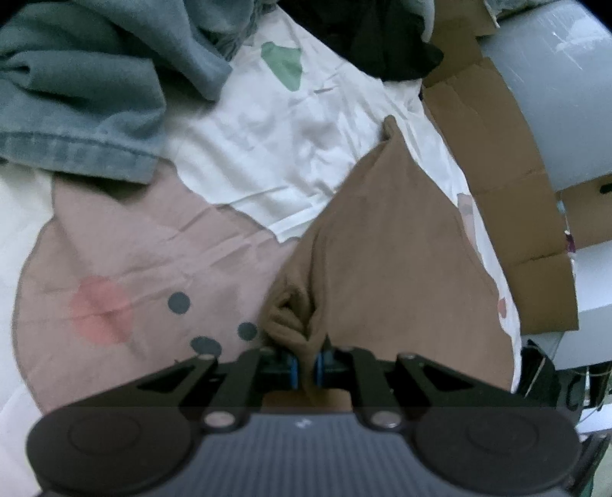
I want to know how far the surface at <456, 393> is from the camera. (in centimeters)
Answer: 6.0 centimeters
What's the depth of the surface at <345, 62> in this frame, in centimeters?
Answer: 28.7 centimeters
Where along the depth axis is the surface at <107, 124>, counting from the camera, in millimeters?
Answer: 95 millimeters
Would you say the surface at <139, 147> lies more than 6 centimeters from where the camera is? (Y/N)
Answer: Y
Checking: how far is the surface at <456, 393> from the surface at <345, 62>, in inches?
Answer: 14.2 inches
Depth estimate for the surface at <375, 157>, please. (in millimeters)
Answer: 247 millimeters
